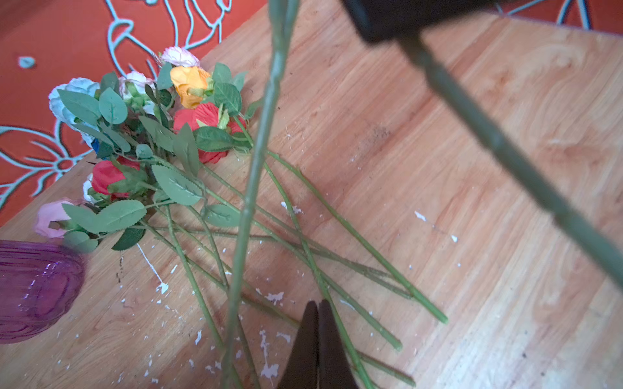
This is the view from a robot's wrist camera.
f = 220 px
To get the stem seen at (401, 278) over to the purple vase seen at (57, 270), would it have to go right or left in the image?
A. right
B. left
B.

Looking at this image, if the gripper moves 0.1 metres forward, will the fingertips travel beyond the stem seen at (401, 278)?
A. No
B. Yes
B.

